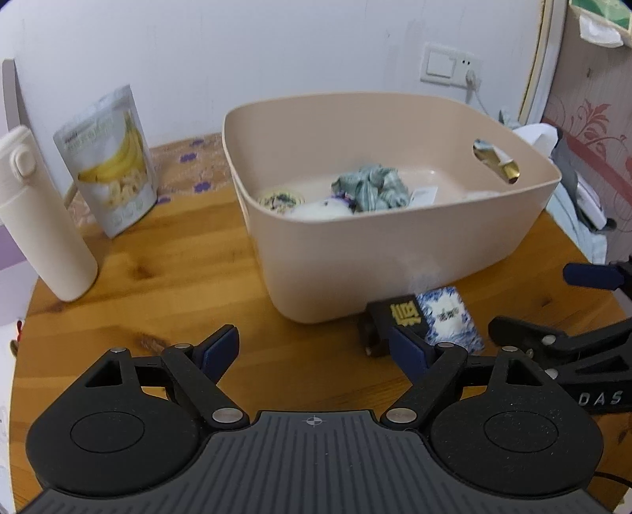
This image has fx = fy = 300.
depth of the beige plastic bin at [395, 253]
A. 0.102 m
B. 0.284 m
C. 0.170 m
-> C.
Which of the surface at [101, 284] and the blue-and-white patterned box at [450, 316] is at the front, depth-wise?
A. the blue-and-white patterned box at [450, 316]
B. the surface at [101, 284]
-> A.
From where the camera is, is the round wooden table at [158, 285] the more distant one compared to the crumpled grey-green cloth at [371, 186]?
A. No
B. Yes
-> A.
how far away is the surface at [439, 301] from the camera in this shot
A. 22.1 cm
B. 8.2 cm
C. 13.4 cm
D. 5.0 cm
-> A.
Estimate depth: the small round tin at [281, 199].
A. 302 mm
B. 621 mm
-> A.
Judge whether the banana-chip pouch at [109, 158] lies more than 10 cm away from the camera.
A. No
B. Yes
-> B.
